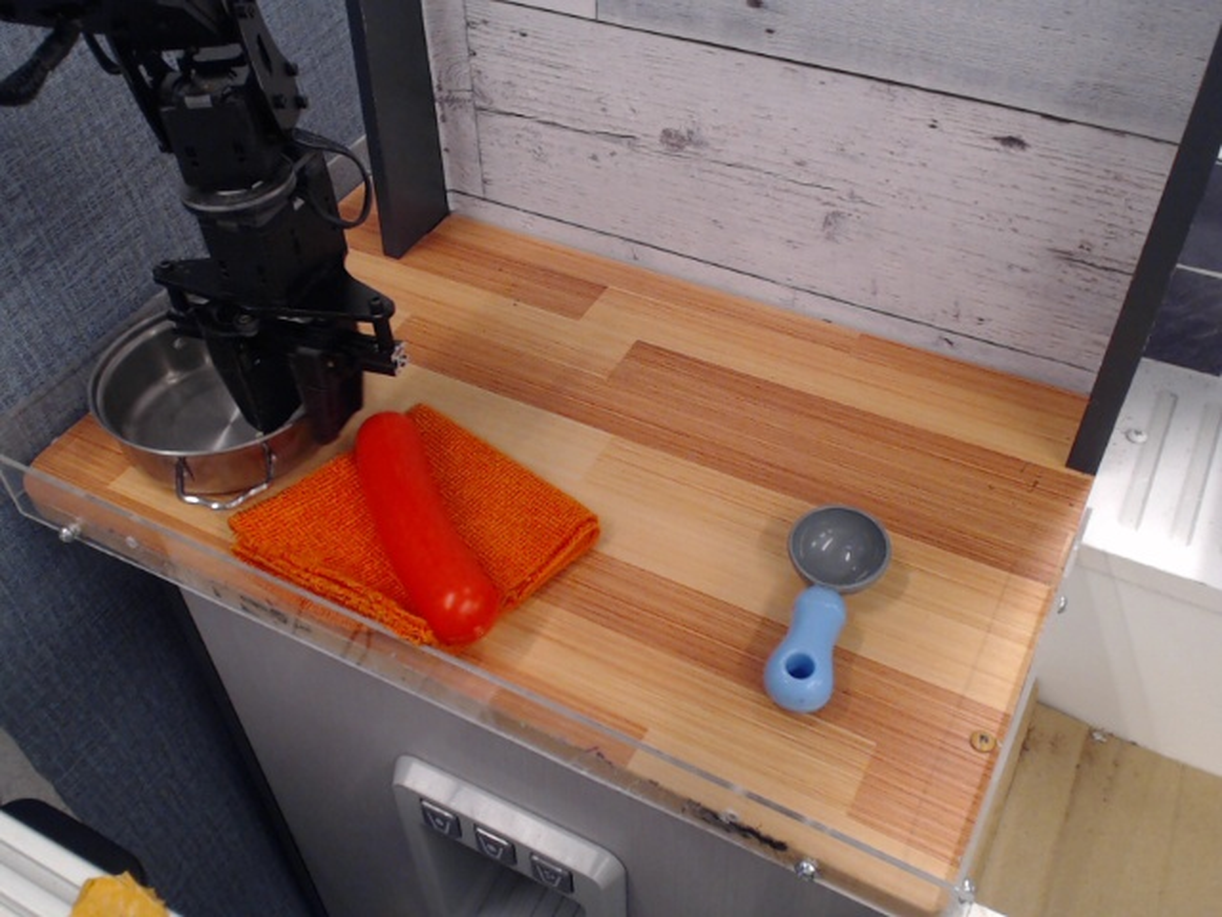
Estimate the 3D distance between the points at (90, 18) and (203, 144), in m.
0.066
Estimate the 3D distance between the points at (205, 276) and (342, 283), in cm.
5.5
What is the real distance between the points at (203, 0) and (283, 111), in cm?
6.6
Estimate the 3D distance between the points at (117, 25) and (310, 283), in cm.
12.5
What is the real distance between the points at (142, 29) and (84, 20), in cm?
1.6
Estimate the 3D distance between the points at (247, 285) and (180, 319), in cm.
5.3
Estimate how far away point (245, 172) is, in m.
0.391
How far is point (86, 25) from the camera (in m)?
0.325
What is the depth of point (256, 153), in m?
0.387
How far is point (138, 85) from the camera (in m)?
0.372
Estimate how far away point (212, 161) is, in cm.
38.8
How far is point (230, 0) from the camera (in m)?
0.345
